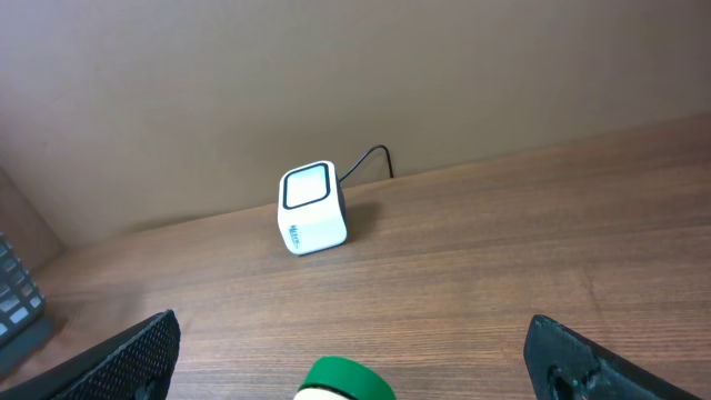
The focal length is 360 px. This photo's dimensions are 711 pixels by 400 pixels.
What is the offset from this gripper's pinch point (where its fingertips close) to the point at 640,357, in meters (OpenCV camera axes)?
(0.199, 0.074, 0.151)

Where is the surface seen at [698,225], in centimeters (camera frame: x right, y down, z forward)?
(31.9, 2.4, 32.9)

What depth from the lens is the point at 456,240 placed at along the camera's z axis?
42.7 cm

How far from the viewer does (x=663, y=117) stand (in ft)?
1.654

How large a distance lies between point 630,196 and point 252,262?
0.489 metres

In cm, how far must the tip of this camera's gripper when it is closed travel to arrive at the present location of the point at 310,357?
27.6

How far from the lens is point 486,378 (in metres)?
0.269

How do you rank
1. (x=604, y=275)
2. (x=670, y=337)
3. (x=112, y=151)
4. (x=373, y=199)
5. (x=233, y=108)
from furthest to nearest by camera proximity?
(x=112, y=151) > (x=233, y=108) > (x=373, y=199) > (x=604, y=275) > (x=670, y=337)

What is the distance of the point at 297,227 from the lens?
1.610 ft

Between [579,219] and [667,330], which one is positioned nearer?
[667,330]

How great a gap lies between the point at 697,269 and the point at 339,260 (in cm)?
34.8

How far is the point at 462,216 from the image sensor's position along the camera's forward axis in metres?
0.467

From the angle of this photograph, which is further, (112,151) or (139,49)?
(112,151)

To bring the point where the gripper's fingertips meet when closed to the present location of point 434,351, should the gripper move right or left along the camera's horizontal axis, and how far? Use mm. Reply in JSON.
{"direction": "right", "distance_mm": 70}

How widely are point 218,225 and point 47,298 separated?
342mm

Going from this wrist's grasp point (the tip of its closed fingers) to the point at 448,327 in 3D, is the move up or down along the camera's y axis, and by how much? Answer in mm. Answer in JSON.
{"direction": "down", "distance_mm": 80}

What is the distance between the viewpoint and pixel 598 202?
15.88 inches

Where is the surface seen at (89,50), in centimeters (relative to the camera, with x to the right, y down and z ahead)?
(-47.7, -27.0, 64.8)

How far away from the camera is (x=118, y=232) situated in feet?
2.883

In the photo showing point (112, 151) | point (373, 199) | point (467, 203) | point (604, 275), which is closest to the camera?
point (604, 275)

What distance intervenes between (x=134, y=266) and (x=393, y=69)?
0.585 m

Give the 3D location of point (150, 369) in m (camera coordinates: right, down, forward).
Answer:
(-0.046, 0.039, 0.082)

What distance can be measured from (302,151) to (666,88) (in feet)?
1.802

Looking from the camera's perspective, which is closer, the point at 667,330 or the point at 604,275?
the point at 667,330

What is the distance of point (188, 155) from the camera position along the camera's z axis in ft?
2.349

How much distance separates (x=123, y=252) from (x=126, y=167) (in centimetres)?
18.2

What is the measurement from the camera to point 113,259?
2.422 ft
